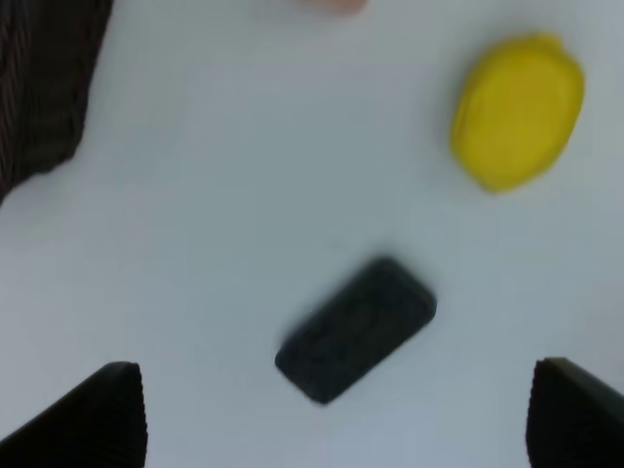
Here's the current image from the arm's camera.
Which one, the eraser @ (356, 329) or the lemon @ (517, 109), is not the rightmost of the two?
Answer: the eraser
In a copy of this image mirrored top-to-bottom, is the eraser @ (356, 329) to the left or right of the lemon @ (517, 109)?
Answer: left
